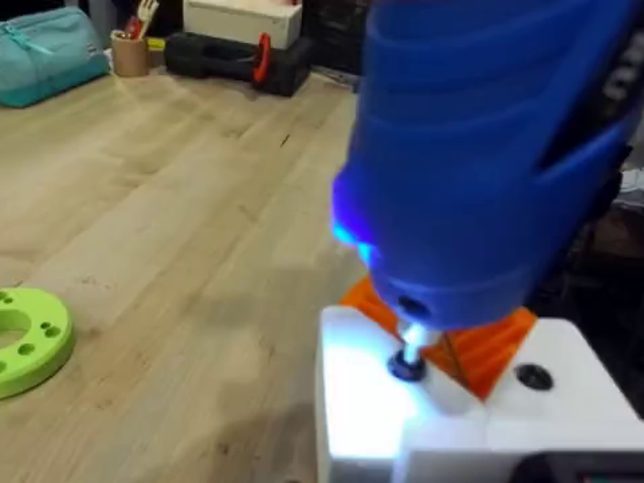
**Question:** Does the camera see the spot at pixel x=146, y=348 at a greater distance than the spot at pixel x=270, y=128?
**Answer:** No.

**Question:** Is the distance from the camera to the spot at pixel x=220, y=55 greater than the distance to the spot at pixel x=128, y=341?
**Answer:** Yes.

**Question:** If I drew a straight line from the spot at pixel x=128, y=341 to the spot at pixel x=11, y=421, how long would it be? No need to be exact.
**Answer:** About 3 in.

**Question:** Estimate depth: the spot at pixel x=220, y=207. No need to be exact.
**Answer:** About 20 in.

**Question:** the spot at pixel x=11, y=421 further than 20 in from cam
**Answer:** No.

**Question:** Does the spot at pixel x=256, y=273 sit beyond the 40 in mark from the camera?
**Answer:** No.

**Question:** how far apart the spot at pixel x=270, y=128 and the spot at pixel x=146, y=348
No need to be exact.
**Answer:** About 17 in.

